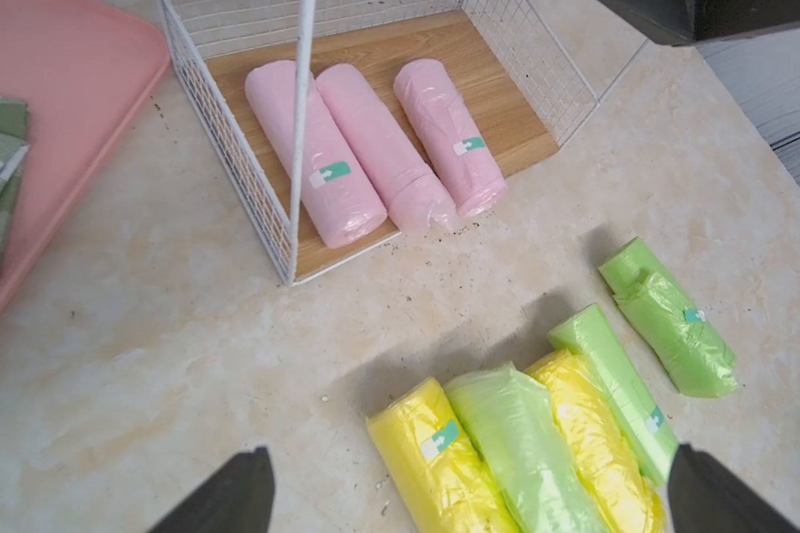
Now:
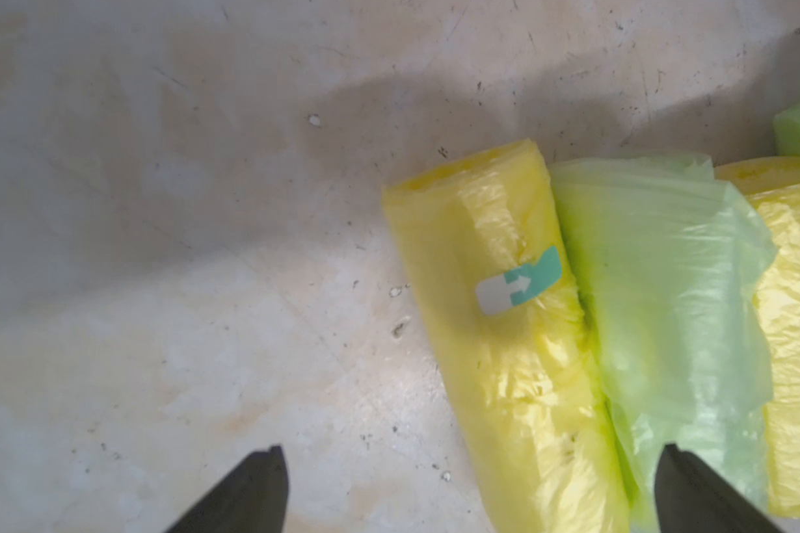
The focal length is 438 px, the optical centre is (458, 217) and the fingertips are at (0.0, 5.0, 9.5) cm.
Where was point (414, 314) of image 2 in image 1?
[391, 496]
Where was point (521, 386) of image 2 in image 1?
[453, 495]
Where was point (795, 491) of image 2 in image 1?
[628, 530]
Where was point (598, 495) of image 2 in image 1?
out of view
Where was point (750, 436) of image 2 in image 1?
[573, 489]
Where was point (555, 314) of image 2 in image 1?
[460, 452]
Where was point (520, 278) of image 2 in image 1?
[439, 437]
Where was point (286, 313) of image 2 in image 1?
[318, 517]
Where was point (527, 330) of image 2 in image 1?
[448, 461]
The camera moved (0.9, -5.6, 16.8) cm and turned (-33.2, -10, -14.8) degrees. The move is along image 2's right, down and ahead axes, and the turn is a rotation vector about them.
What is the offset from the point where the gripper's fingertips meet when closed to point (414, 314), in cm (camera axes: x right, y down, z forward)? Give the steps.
Same point in image 1: (391, 496)
Lens distortion: small, but non-square pixels can throw off triangulation
Depth by eye ≈ 16.6 cm
Right of the camera ≈ -1.7 cm
Down from the camera ≈ 3.4 cm
From the fingertips = (right, down, depth) - fingertips = (-1.7, 3.4, 16.6) - (0.0, 5.0, 9.5) = (-1.7, -1.6, 7.1) cm
If I closed now, would that point be between the fingertips? no
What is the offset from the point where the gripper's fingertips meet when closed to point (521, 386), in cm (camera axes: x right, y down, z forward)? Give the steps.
Same point in image 1: (453, 495)
Lens distortion: small, but non-square pixels can throw off triangulation
Depth by eye ≈ 12.7 cm
Right of the camera ≈ 1.8 cm
Down from the camera ≈ 4.6 cm
From the fingertips = (right, down, depth) - fingertips = (1.8, 4.6, 12.7) - (0.0, 5.0, 9.5) = (1.8, -0.4, 3.2) cm
If I closed now, would that point be between the fingertips? no
